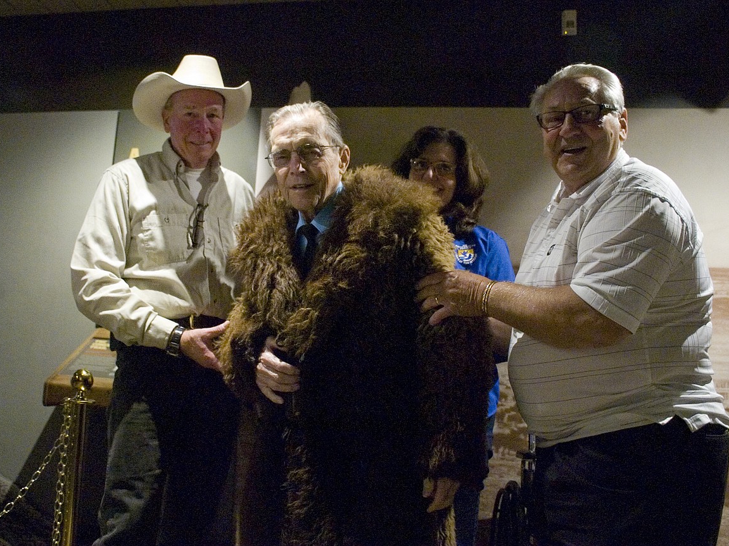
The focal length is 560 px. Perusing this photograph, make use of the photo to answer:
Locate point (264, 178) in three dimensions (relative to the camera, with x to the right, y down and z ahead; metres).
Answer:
(-0.56, -0.53, 3.15)

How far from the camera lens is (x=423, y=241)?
1717mm

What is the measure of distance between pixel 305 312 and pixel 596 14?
8.00 feet

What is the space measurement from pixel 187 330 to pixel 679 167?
251 cm

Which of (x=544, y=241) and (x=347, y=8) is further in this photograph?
(x=347, y=8)

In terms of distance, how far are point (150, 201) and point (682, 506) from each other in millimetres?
2160

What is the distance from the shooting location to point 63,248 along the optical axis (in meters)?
3.28

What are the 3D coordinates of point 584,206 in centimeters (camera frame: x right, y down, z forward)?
(67, -20, 171)

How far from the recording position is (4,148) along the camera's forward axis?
11.1 ft

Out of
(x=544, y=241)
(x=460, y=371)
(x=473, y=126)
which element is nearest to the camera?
(x=460, y=371)

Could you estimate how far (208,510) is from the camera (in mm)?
2286

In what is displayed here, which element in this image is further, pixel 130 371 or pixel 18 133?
pixel 18 133

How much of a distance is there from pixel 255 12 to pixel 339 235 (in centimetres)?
220

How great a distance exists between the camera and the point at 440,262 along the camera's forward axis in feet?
5.57

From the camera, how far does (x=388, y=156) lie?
3071 mm

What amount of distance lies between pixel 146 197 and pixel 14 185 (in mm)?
1556

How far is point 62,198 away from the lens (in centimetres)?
330

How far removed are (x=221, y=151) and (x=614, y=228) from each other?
2.30 m

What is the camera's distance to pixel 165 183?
2.41 m

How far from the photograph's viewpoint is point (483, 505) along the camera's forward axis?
9.39 feet

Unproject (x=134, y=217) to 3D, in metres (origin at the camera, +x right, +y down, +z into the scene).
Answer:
(-0.95, -0.23, 2.31)

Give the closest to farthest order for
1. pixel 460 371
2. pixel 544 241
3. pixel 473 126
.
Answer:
pixel 460 371, pixel 544 241, pixel 473 126

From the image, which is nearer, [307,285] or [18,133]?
[307,285]
